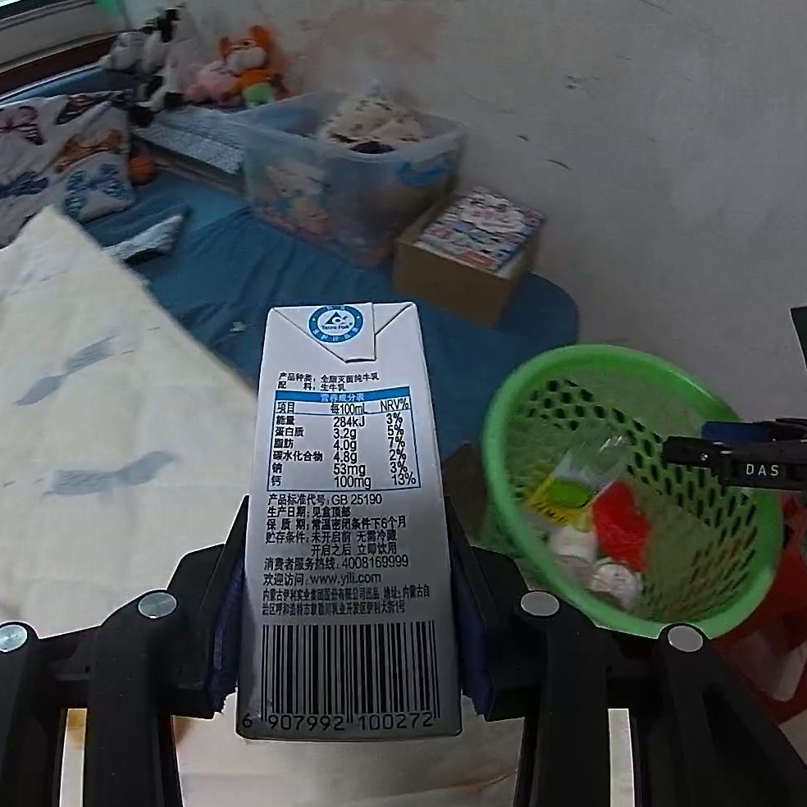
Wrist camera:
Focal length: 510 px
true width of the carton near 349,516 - 4.1 cm.
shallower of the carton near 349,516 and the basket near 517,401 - The carton.
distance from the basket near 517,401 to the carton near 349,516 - 30.5 cm.
